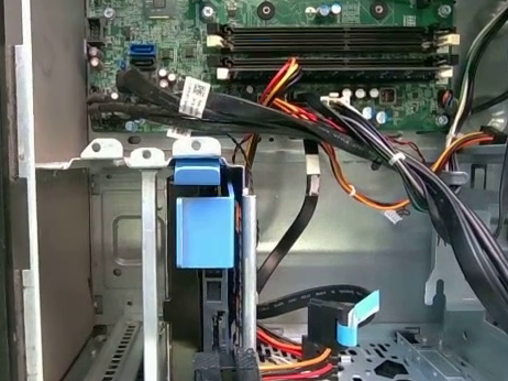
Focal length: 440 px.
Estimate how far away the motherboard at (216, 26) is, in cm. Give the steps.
Actual span ≈ 23.9 cm
Opposite edges: (88, 26), (452, 26)
Span in the image = 452 − 88 = 364 px
Distance from the camera = focal length × actual span ÷ span in the image = 440 × 23.9 ÷ 364 = 28.9 cm
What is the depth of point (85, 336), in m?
0.285
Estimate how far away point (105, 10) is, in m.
0.290
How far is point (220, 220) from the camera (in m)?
0.160
